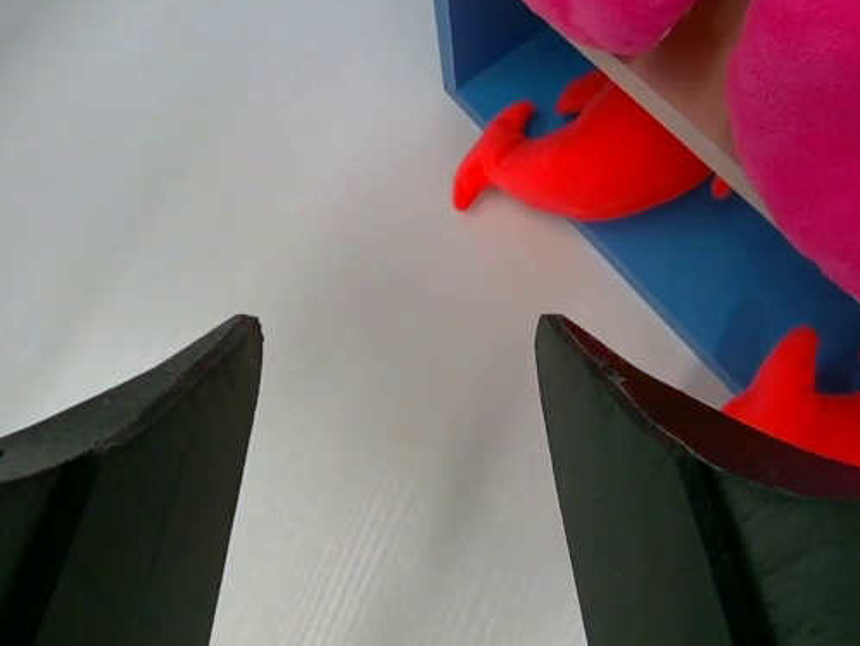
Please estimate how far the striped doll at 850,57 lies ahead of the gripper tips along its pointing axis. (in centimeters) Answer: 3.1 cm
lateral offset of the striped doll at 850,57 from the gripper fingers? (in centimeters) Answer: 8.9 cm right
